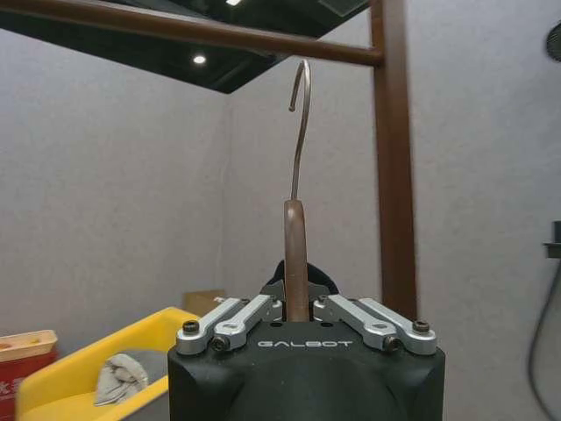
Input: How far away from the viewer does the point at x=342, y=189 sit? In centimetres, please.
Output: I'd say 143.7cm.
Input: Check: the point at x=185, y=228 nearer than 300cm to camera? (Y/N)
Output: Y
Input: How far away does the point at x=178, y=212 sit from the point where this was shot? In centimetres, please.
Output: Maybe 222.5cm.
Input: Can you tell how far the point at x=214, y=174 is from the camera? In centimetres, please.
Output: The depth is 239.7cm.
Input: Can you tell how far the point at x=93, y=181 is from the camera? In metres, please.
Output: 1.941m from the camera.
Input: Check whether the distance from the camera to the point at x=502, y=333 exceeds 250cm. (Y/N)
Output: N
